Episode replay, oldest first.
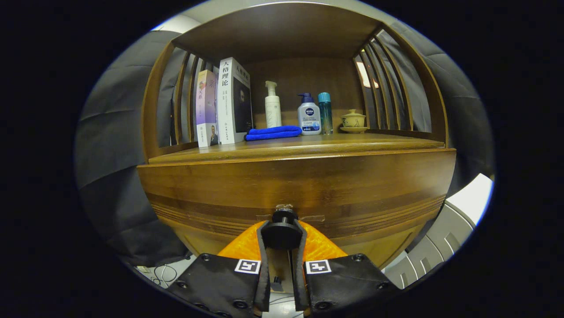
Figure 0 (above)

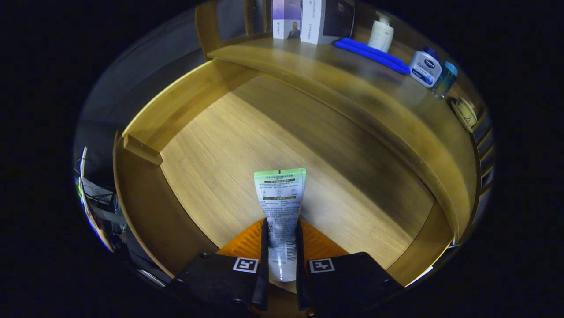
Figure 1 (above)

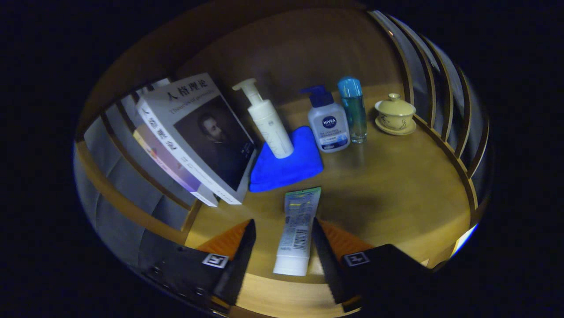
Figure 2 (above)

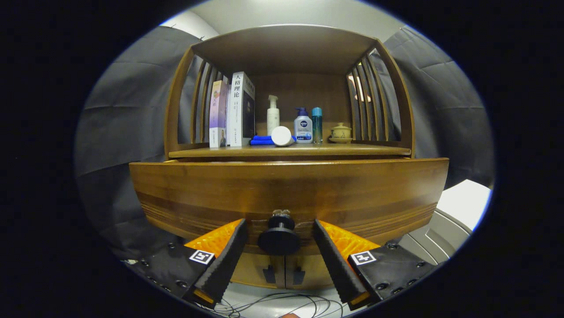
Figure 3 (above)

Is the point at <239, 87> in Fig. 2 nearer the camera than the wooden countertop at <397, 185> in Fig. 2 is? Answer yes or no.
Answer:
no
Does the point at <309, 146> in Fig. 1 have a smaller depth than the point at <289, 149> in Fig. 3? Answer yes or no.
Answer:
yes
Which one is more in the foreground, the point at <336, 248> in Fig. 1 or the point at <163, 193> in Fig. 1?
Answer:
point at <336, 248> in Fig. 1
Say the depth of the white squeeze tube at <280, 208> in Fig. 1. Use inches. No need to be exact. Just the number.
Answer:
5
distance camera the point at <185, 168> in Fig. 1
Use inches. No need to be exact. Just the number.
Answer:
7
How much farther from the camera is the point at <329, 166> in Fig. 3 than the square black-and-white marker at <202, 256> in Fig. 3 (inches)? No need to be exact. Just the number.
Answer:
3
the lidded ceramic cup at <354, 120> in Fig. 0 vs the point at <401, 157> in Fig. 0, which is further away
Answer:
lidded ceramic cup at <354, 120> in Fig. 0
